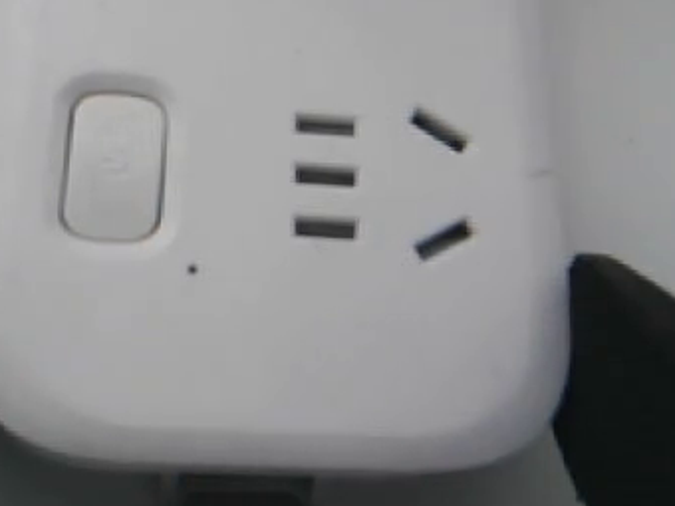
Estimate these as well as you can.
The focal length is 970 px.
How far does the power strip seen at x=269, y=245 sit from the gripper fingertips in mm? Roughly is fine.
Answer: 18
